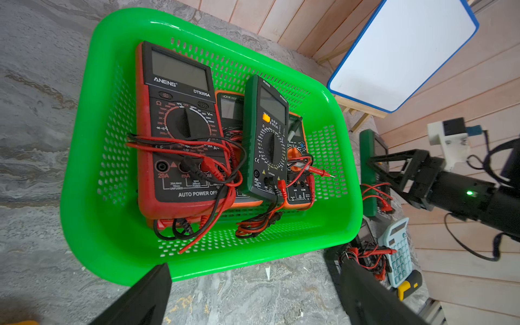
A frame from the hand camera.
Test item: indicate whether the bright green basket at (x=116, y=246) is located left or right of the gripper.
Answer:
left
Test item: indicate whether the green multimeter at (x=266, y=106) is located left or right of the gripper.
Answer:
right
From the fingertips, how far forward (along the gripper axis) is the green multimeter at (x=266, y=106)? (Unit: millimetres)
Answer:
213 millimetres
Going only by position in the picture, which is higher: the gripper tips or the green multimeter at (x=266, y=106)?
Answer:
the green multimeter at (x=266, y=106)
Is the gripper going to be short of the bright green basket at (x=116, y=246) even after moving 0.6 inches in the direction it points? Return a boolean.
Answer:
true
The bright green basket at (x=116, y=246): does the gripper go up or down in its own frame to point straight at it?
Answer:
down
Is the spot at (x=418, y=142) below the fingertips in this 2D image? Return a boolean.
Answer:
false
